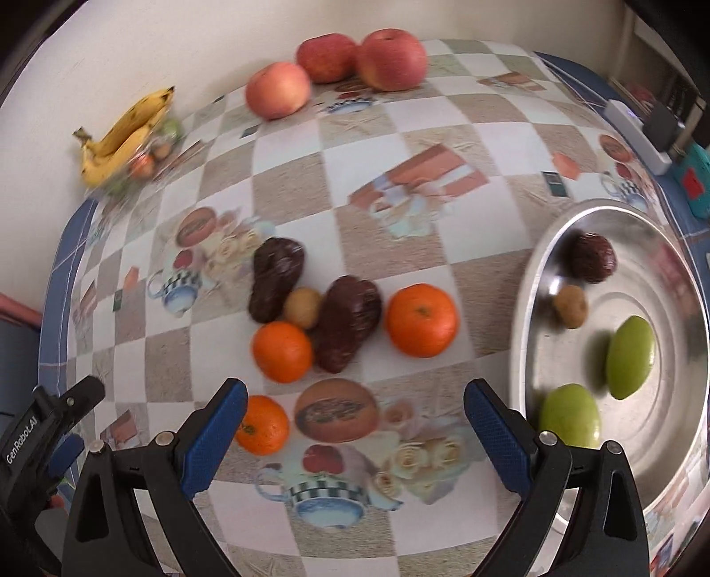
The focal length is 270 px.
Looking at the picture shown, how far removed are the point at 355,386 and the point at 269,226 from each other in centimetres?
13.4

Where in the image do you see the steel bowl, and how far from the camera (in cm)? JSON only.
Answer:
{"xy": [542, 249], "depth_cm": 12.3}

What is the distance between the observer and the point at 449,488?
0.418 ft

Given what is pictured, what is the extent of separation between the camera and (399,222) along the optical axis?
177 millimetres

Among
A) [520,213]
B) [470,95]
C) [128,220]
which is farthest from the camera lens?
[128,220]

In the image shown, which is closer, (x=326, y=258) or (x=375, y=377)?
(x=375, y=377)

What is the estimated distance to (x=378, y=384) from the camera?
15.4cm

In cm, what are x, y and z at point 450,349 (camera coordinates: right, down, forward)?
(5.7, 2.6, 15.1)

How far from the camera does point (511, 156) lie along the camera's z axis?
17.1 centimetres

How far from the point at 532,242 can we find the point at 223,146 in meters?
0.318

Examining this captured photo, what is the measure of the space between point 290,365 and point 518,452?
0.114 m

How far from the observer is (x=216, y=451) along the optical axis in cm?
7.6

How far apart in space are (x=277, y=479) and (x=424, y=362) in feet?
0.398

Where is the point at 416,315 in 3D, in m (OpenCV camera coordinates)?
(0.030, 0.005, 0.129)

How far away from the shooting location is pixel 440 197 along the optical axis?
0.574ft

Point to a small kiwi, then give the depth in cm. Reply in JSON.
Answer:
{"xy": [303, 307], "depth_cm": 15.1}

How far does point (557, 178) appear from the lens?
0.161m

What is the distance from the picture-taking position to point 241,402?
10.2 centimetres

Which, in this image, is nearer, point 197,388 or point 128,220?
point 197,388
